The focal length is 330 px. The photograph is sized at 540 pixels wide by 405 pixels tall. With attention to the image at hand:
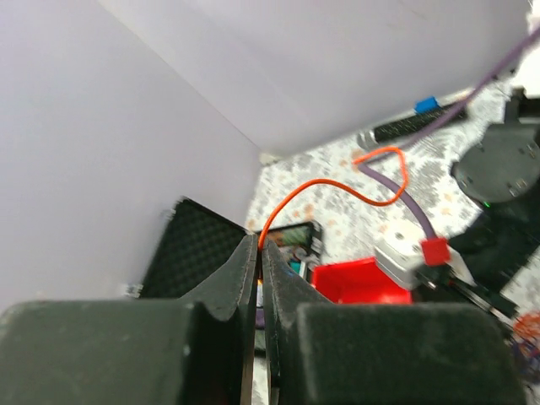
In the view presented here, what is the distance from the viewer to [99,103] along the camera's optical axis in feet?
2.385

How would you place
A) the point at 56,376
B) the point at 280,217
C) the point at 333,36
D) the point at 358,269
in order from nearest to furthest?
the point at 56,376
the point at 358,269
the point at 333,36
the point at 280,217

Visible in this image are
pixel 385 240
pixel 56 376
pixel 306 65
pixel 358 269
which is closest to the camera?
pixel 56 376

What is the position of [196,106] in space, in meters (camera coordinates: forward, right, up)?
(0.935, -0.190, 0.280)

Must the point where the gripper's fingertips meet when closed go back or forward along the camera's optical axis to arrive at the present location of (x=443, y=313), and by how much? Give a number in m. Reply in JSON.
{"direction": "back", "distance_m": 0.116}

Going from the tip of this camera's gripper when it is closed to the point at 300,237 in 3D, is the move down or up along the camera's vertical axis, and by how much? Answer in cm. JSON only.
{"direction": "down", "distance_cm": 5.2}

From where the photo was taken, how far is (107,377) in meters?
0.029

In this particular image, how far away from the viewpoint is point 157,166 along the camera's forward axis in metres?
0.806

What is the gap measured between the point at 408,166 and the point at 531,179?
474 mm

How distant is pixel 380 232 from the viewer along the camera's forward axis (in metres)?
0.648

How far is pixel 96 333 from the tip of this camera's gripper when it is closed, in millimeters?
119

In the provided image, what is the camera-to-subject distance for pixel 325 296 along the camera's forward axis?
81 mm

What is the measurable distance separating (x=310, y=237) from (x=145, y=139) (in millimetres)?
454

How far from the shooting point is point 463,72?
687mm

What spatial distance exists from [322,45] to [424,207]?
406 millimetres

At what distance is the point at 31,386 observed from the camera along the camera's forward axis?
2.9cm

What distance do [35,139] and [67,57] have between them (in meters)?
0.201

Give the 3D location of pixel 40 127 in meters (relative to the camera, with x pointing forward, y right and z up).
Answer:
(0.629, -0.428, 0.150)

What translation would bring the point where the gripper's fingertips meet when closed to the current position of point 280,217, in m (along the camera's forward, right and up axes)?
(0.734, 0.047, -0.013)

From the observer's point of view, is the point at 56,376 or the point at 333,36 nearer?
the point at 56,376

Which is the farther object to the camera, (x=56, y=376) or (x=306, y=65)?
(x=306, y=65)

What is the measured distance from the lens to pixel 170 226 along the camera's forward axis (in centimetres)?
75.0

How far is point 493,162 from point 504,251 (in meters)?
0.088

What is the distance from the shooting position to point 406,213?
0.630m

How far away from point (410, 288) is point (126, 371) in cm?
27.1

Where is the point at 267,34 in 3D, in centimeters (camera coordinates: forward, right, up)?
(72.8, 1.0, 37.9)
